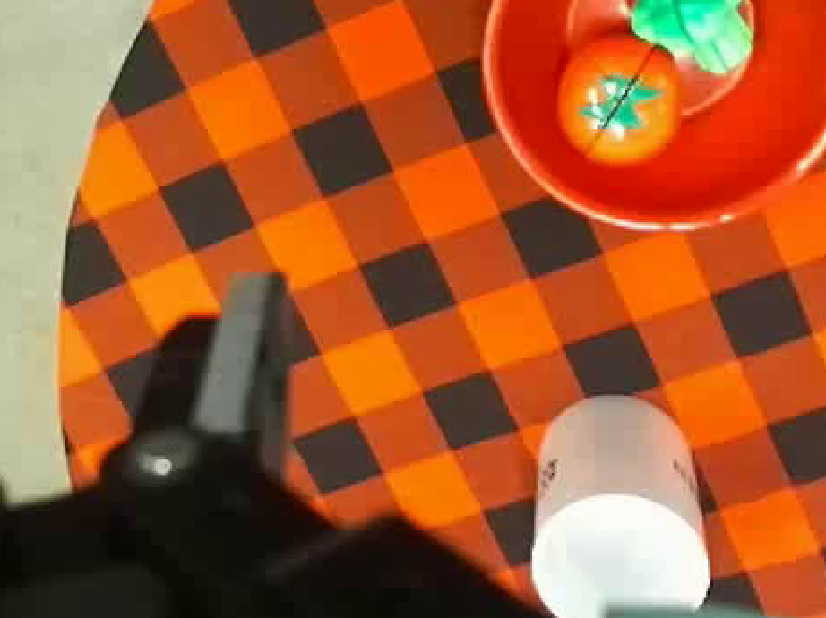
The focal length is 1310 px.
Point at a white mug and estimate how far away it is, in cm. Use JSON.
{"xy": [617, 468], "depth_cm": 64.7}
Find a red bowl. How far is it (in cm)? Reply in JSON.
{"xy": [789, 122], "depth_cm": 61.9}
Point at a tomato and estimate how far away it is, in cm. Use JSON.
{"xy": [620, 97], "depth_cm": 63.1}
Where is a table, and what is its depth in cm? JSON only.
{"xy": [395, 226], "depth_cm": 70.9}
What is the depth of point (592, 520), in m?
0.622
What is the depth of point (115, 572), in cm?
11.1
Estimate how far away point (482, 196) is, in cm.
69.4
